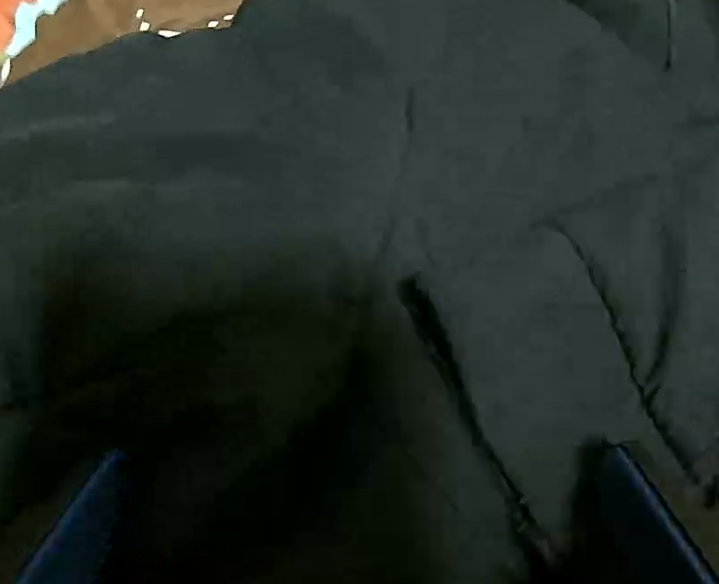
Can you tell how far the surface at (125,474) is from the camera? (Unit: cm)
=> Roughly 10.2 centimeters from the viewpoint.
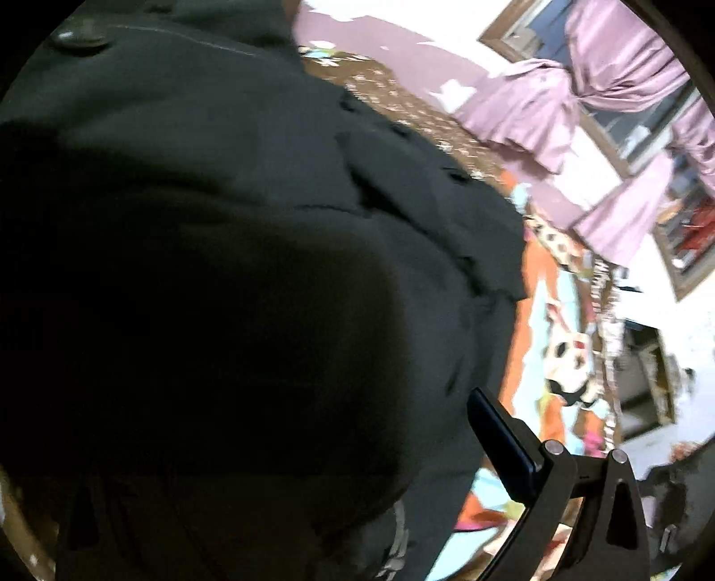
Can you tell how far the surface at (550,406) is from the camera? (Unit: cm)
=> Roughly 38.6 centimeters from the viewpoint.
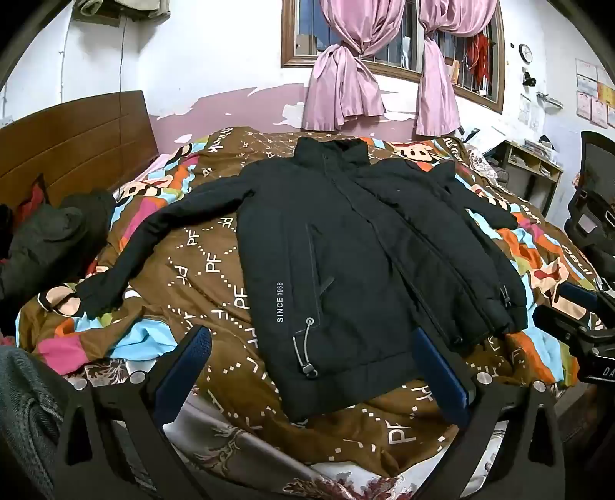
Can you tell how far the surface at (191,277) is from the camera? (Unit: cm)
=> Roughly 31.1 centimeters from the viewpoint.
